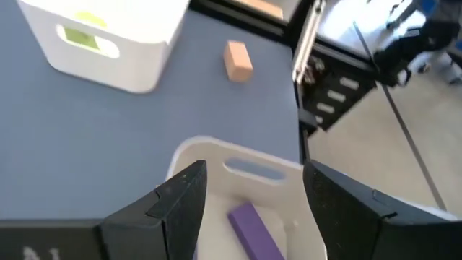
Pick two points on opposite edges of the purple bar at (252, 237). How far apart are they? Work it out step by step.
Physical size ≈ 2.7 cm
Endpoints: (241, 244), (267, 229)
Size in the image = √((267 − 241)² + (244 − 229)²) = 30 px
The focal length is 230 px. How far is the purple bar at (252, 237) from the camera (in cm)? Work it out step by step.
Distance = focal length × physical size ÷ size in the image = 230 × 2.7 ÷ 30 = 20.7 cm
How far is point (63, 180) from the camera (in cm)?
19.8
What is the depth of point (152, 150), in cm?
24.3
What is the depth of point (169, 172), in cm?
15.3
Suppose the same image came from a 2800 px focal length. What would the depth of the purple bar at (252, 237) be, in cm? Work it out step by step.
Distance = focal length × physical size ÷ size in the image = 2800 × 2.7 ÷ 30 = 252.0 cm
